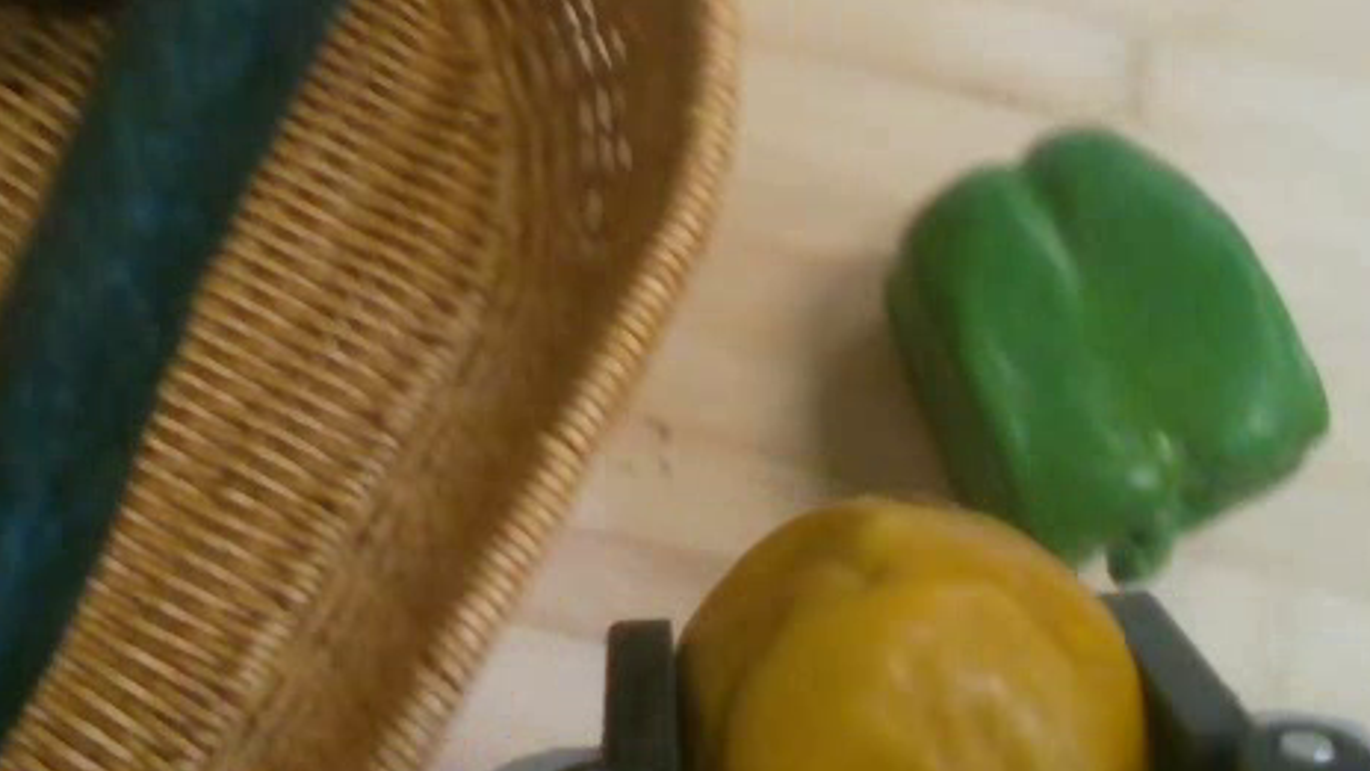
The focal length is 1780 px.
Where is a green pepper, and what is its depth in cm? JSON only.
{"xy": [1102, 350], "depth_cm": 31.6}
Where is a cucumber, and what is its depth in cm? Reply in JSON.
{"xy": [116, 320], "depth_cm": 32.6}
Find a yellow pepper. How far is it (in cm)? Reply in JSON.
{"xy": [931, 739], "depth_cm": 14.8}
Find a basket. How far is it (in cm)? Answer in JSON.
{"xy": [470, 290], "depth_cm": 38.2}
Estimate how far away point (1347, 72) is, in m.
0.398
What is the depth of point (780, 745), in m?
0.151
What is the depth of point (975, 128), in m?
0.395
